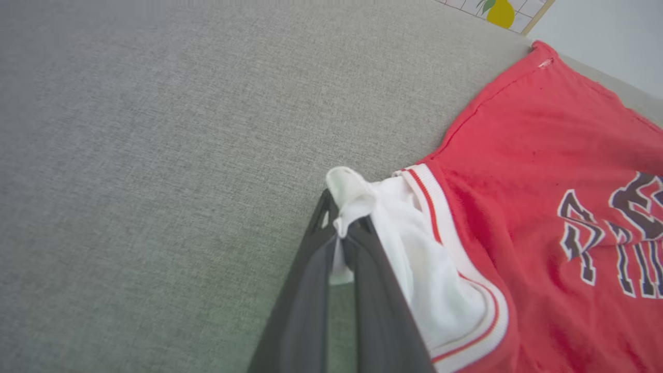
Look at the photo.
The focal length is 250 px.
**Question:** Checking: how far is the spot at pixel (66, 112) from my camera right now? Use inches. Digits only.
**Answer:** 5.6

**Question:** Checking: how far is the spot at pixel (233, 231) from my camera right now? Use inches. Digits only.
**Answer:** 5.1

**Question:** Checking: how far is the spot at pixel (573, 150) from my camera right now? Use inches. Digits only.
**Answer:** 7.6

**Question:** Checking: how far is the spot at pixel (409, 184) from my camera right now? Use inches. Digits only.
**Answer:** 5.6

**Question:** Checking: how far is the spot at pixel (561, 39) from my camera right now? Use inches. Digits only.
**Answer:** 33.0

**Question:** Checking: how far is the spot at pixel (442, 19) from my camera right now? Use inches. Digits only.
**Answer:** 10.7

